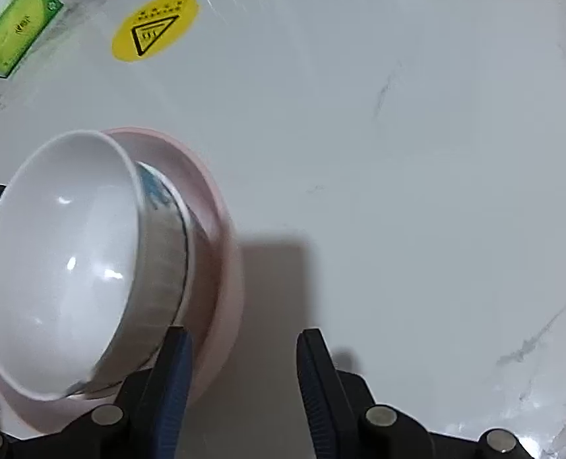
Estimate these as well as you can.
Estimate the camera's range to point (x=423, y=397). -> about 7.1 inches
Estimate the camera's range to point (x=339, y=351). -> about 7.9 inches
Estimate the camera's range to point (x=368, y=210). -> about 8.8 inches
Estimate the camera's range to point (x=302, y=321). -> about 8.3 inches
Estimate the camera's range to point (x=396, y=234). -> about 8.4 inches
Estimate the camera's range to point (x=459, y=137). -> about 8.8 inches
